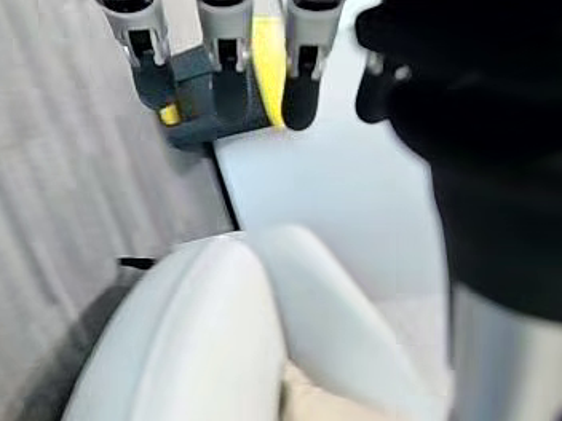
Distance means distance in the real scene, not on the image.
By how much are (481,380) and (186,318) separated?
0.783m

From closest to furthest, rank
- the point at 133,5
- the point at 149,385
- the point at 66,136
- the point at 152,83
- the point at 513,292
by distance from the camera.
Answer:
the point at 513,292 < the point at 133,5 < the point at 152,83 < the point at 149,385 < the point at 66,136

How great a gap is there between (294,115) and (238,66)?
0.030 meters

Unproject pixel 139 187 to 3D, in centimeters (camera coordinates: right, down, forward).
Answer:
(-33.8, -5.6, 120.4)

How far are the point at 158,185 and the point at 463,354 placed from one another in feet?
4.109

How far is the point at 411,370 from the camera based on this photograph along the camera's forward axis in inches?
44.79

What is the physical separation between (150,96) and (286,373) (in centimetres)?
75.9

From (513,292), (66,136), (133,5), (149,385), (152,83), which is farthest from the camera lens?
(66,136)

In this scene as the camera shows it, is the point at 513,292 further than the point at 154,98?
No

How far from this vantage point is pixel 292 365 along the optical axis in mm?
899

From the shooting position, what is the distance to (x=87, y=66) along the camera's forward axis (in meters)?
1.110

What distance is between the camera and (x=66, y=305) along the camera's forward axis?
3.060 feet

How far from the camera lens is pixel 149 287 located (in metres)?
0.946

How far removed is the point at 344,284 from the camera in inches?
44.05

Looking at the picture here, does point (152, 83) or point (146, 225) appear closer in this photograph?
point (152, 83)

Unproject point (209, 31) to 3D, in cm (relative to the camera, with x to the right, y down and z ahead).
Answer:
(-2.1, -5.4, 14.8)

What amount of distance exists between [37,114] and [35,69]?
0.302 ft

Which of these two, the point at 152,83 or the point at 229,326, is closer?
the point at 152,83

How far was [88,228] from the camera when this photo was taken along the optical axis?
3.350 feet

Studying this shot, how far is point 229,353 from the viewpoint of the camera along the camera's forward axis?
765 mm

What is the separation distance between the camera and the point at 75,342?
3.074 feet

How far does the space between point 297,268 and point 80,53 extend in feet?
2.191

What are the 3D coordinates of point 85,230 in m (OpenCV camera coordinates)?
(-0.389, 0.039, 1.011)
